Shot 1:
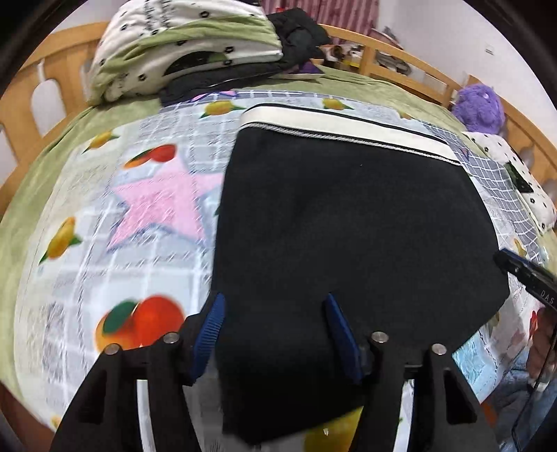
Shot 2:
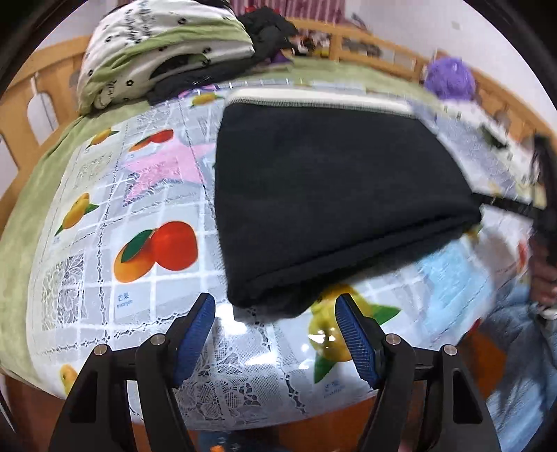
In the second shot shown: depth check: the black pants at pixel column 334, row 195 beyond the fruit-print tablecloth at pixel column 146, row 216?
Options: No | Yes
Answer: No
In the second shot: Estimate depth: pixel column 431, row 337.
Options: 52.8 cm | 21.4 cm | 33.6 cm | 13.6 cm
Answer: 13.6 cm
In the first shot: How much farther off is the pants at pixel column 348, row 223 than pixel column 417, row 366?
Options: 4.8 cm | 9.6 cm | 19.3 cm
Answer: 9.6 cm
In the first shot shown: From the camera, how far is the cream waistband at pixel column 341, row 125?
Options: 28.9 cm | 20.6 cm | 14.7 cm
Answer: 20.6 cm
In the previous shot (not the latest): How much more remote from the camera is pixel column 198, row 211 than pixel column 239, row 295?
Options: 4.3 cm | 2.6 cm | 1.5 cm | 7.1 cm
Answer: 7.1 cm
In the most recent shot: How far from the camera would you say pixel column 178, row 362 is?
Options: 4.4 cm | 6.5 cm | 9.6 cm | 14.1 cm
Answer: 6.5 cm
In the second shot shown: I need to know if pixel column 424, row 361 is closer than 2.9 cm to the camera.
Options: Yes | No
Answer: No
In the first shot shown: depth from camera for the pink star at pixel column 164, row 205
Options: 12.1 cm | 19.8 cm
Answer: 19.8 cm
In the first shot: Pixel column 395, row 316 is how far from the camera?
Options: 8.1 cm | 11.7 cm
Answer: 11.7 cm
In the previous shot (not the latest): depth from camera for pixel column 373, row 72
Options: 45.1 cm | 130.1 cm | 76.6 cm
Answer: 76.6 cm
